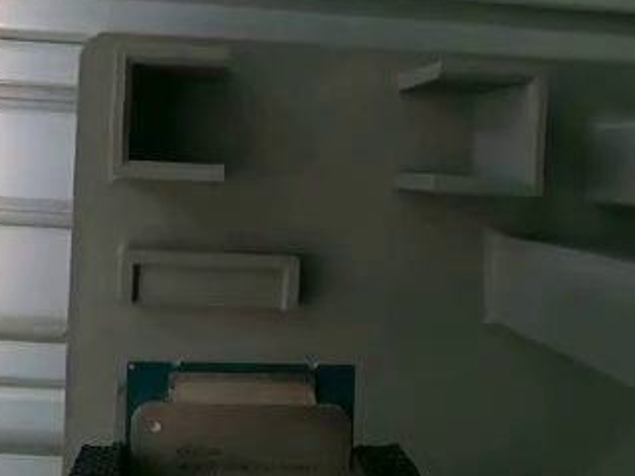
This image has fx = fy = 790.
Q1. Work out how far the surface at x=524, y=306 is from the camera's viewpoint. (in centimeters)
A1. 25.8

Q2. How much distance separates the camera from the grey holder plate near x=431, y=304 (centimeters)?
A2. 27.9

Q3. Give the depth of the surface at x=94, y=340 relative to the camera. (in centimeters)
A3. 25.7

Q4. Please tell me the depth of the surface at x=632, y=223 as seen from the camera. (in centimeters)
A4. 29.0

